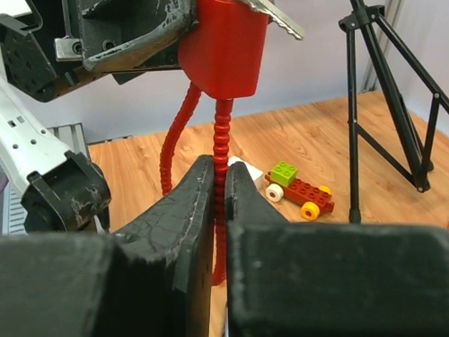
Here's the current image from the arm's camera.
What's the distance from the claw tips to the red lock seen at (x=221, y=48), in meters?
0.054 m
